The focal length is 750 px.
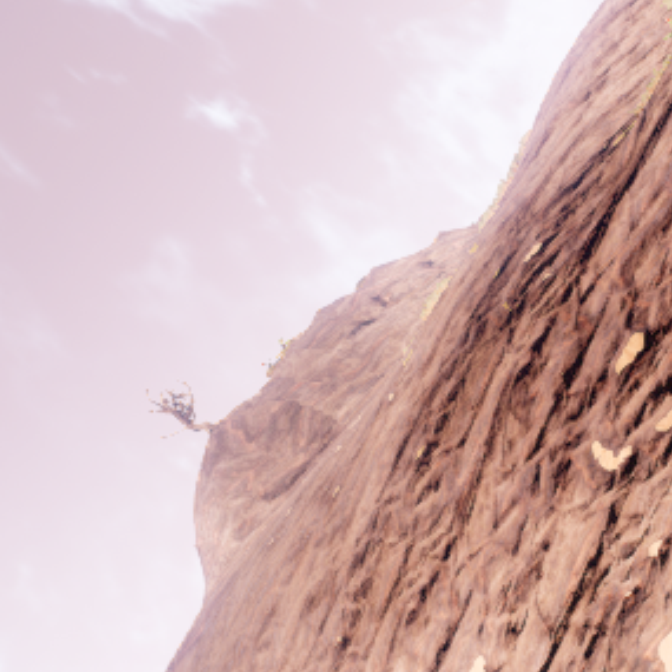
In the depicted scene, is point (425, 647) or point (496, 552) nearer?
point (496, 552)

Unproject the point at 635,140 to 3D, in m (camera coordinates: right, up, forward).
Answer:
(3.17, 2.08, 7.51)

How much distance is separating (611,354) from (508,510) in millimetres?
1885

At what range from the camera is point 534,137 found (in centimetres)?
1281

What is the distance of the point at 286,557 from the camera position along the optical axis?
16097 mm

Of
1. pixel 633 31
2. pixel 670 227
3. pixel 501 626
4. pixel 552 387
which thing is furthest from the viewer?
pixel 633 31

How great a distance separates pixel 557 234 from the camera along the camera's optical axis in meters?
8.51

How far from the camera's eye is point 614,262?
6.30 m

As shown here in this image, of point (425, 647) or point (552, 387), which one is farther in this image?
point (425, 647)

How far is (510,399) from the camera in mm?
7620

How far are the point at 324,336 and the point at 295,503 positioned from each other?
54.7 feet

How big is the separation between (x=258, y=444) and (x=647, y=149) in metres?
26.6

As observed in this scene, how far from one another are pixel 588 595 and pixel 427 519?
14.0 ft

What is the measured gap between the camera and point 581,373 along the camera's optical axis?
621 centimetres

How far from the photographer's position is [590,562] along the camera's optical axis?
4.79 meters

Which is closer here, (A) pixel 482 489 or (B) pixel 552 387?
(B) pixel 552 387

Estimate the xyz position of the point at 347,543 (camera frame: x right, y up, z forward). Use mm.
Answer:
(278, -3268, 12085)

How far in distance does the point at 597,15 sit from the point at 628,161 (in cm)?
689

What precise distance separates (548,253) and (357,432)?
8.16 m

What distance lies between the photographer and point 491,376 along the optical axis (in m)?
8.47

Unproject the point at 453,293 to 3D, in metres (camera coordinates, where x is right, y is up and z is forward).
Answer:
(1.98, 0.69, 12.14)

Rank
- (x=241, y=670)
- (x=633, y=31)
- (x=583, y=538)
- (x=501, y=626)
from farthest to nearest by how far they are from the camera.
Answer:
(x=241, y=670) > (x=633, y=31) > (x=501, y=626) > (x=583, y=538)

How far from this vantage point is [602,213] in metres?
7.24
